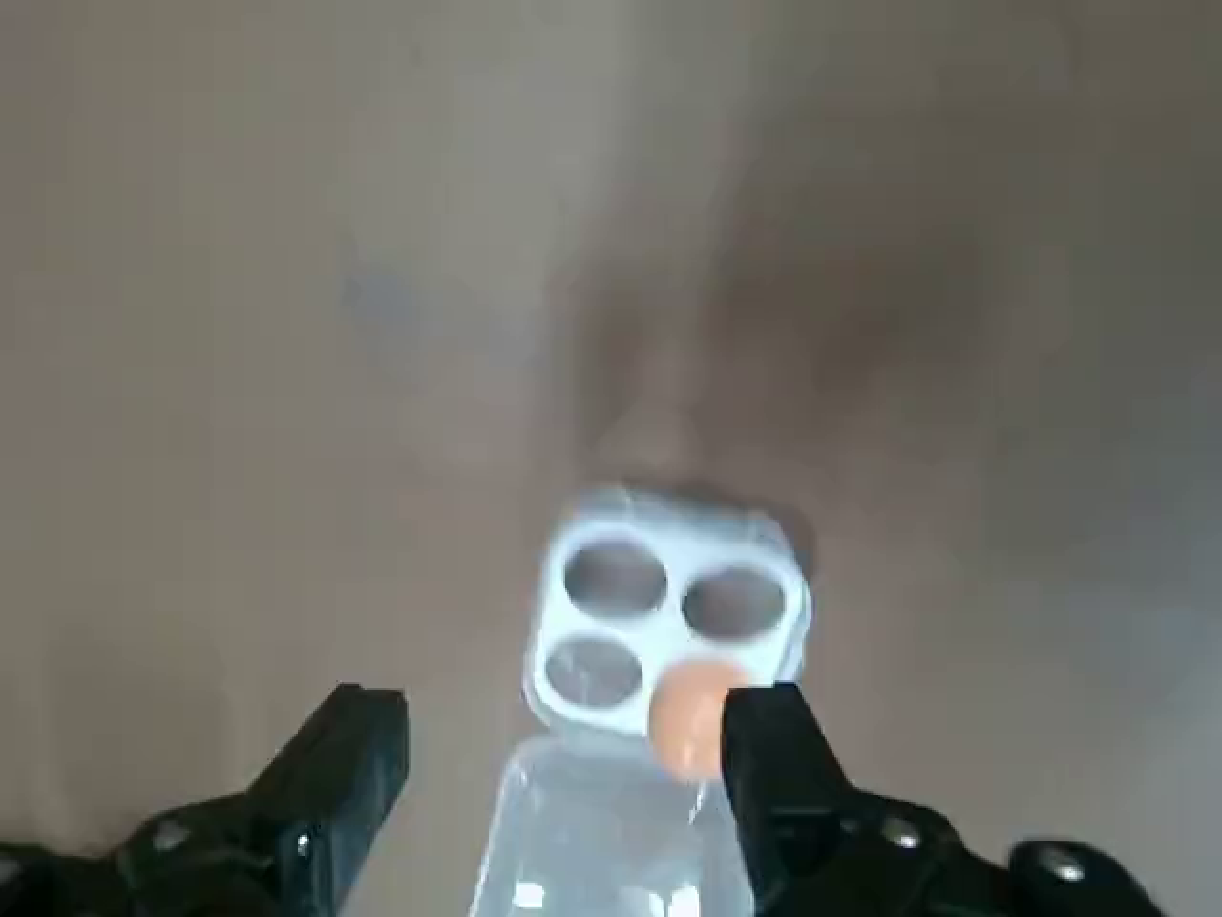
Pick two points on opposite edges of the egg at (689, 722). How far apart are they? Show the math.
Real span ~ 4.5 cm
Opposite edges: (673, 775), (709, 660)
Apparent span = sqrt((709 - 673)**2 + (775 - 660)**2) = 121 px
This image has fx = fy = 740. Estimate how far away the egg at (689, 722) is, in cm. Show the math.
Depth = focal length * real span / apparent span = 740 * 4.5 / 121 = 27.5 cm
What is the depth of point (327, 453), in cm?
30.3
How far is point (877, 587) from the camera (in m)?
0.307
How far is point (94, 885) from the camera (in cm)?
8.0
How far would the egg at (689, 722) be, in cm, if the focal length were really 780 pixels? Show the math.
Depth = focal length * real span / apparent span = 780 * 4.5 / 121 = 29.0 cm
